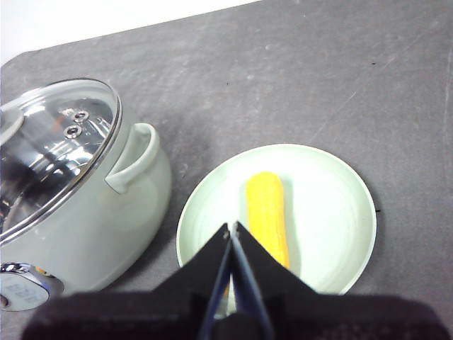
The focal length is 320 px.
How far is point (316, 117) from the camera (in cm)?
42.5
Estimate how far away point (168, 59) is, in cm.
66.7
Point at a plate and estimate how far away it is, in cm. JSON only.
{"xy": [333, 205], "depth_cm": 33.1}
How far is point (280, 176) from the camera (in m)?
0.37
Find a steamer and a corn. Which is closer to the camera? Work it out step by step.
Steamer: at (78, 205), depth ≈ 27.4 cm
Corn: at (268, 213), depth ≈ 31.0 cm
Depths: 27.4 < 31.0
Closer: steamer
